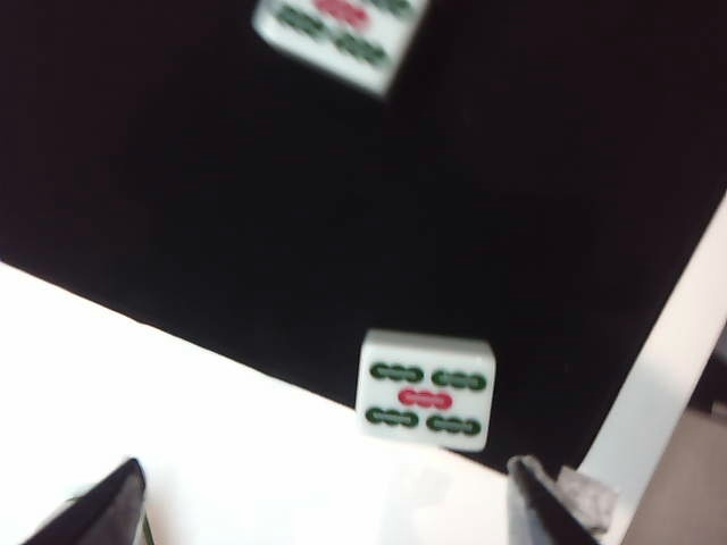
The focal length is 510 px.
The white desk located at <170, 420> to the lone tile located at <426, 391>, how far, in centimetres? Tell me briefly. My estimate is 10.8 centimetres.
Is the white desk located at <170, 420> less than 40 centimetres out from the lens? Yes.
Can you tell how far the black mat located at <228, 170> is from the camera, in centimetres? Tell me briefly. 18.8 centimetres.
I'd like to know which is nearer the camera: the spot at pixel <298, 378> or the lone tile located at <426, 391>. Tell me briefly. the lone tile located at <426, 391>
